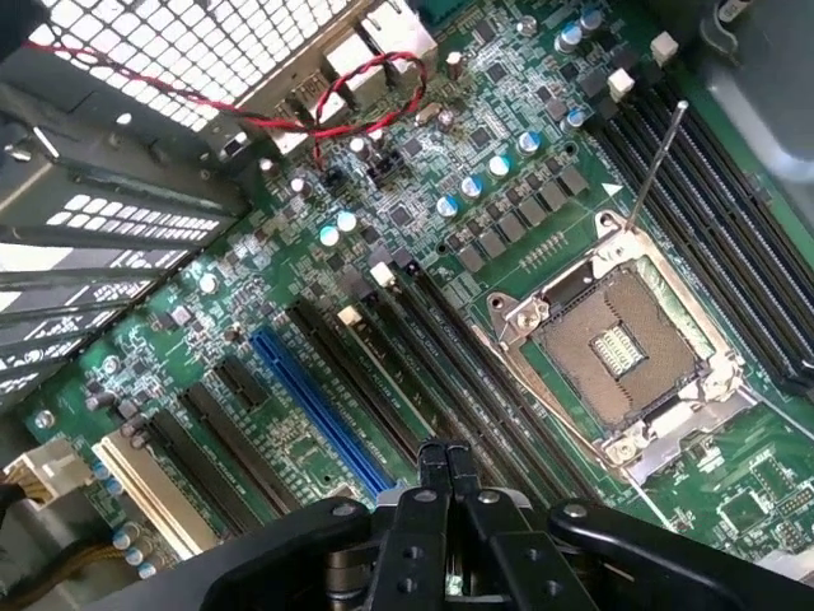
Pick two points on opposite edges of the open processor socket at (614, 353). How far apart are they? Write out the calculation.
Actual size ≈ 6.3 cm
Edge pixels: (571, 386), (694, 295)
Size in the image = √((694 - 571)² + (386 - 295)²) = 153 px
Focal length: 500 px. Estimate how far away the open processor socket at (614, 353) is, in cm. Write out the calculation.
Distance = focal length × actual size / size in the image = 500 × 6.3 / 153 = 20.6 cm
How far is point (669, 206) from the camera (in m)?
0.204
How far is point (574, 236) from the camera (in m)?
0.207
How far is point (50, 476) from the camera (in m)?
0.204
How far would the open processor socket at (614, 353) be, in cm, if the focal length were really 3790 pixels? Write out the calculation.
Distance = focal length × actual size / size in the image = 3790 × 6.3 / 153 = 156.1 cm
